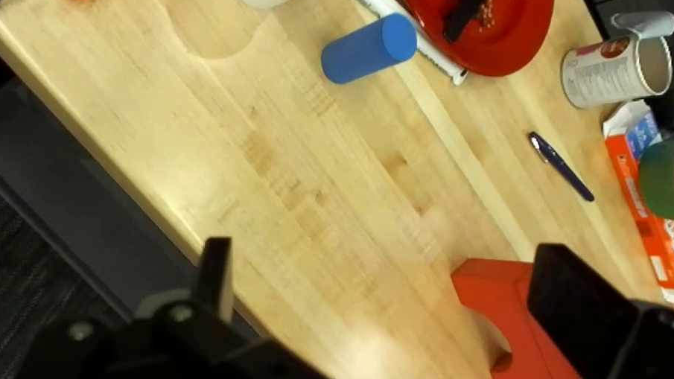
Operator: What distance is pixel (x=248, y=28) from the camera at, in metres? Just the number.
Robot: 0.452
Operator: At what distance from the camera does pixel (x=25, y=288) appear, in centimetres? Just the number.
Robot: 128.1
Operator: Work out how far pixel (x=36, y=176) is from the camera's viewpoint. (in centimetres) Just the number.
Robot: 130.1
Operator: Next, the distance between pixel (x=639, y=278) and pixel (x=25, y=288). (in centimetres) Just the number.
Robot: 128.4
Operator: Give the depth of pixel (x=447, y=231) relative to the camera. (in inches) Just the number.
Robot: 22.4
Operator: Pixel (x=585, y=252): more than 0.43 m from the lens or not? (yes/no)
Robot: yes
